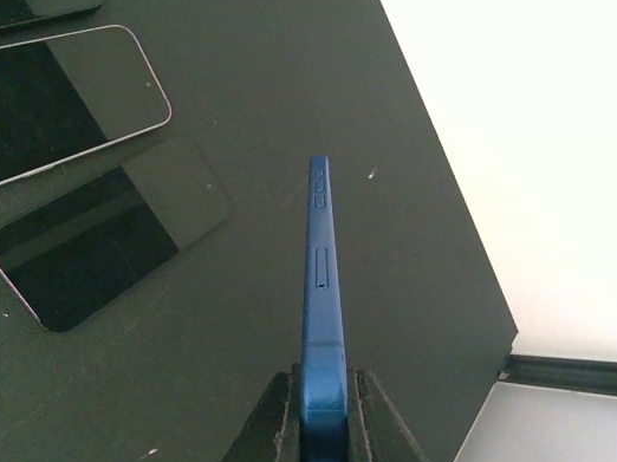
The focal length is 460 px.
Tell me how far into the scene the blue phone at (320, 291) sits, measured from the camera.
0.102 metres
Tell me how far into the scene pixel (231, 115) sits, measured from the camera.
0.363 metres
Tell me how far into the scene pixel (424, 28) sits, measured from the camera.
0.501 metres
